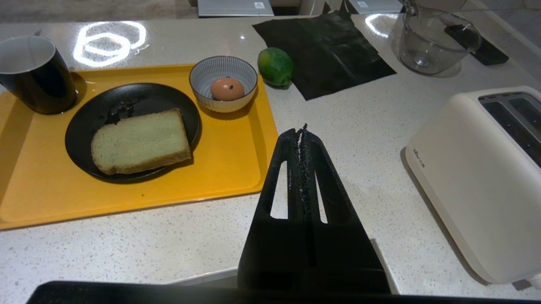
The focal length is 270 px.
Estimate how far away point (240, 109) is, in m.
0.496
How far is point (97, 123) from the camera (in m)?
0.446
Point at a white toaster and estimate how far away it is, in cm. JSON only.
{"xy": [478, 177], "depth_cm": 33.3}
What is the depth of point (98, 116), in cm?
45.2
